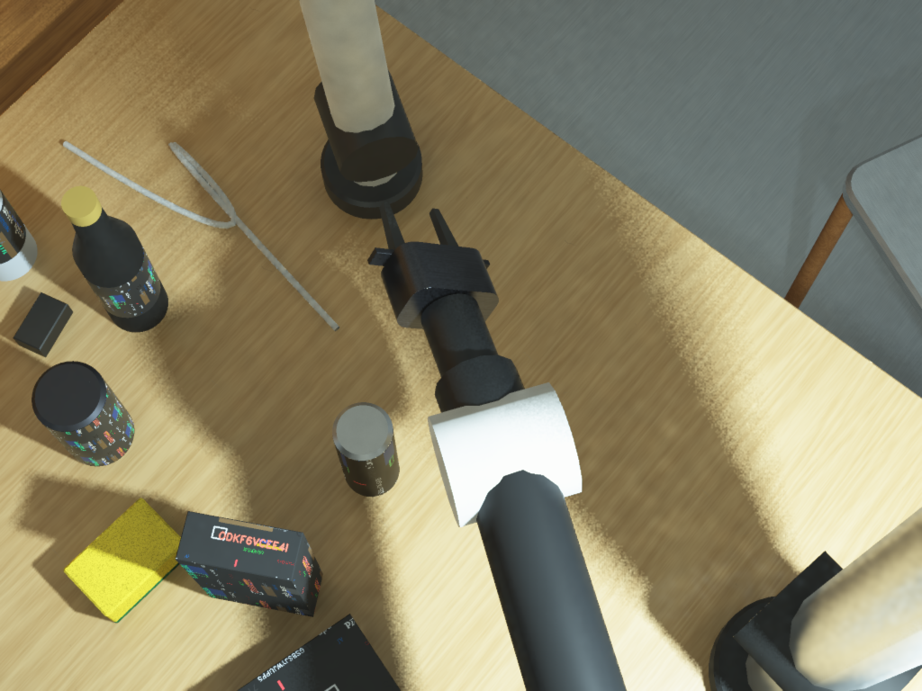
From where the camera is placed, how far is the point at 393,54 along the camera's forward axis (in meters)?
1.513

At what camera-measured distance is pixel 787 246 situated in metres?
2.414

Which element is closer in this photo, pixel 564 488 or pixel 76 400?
pixel 564 488

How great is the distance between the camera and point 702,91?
251.9 centimetres

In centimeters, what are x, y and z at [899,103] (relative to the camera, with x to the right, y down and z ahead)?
(77.6, -42.9, 250.9)

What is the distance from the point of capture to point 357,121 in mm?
1296

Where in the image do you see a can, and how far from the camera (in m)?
(83, 413), 1.247 m

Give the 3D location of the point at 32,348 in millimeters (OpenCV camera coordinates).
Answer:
(-417, 3, 1381)

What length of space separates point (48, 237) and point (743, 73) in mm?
1477

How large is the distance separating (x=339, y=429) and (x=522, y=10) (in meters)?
1.529

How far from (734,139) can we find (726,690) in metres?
1.428

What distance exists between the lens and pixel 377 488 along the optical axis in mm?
1314

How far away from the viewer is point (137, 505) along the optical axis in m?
1.302

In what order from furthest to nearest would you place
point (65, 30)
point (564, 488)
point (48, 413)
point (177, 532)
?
point (65, 30), point (177, 532), point (48, 413), point (564, 488)

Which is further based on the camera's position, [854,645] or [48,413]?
[48,413]

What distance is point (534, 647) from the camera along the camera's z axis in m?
0.982

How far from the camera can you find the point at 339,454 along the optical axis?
124.1 cm

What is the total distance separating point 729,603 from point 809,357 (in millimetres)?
258
